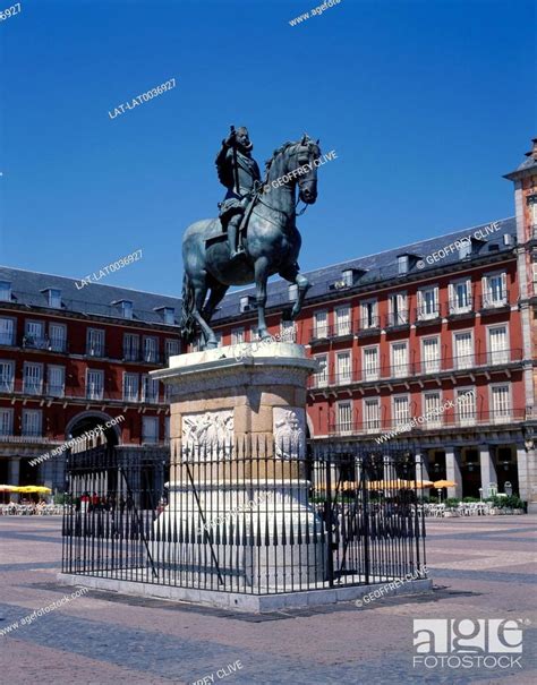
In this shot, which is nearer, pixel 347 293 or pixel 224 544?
pixel 224 544

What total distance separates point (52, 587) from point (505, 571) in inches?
283

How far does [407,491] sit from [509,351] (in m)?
38.7

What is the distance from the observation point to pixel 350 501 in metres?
12.7

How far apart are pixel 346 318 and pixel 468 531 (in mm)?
33018

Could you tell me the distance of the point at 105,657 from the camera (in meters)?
7.11

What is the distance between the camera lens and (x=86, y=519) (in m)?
13.3

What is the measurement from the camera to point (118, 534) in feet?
43.5

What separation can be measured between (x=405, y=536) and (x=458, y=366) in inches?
1601

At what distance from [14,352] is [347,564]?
4650cm

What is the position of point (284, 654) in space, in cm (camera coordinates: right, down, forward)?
(14, 261, 718)

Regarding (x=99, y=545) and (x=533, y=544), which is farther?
(x=533, y=544)

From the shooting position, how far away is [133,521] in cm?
1291

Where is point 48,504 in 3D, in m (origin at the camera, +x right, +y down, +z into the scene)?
(-13.19, 9.70, 51.38)

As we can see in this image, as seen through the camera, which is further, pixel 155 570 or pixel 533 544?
pixel 533 544

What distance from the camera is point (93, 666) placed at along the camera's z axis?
677 cm

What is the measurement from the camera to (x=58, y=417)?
58594 millimetres

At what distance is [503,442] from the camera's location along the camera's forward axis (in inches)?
1909

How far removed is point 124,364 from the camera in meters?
63.1

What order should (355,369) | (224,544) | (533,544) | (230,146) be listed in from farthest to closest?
(355,369) > (533,544) > (230,146) > (224,544)

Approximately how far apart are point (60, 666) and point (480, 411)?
150ft

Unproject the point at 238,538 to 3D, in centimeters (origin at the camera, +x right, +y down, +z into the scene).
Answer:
(-36, 234, 1027)

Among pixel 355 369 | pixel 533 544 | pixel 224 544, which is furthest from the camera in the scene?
pixel 355 369
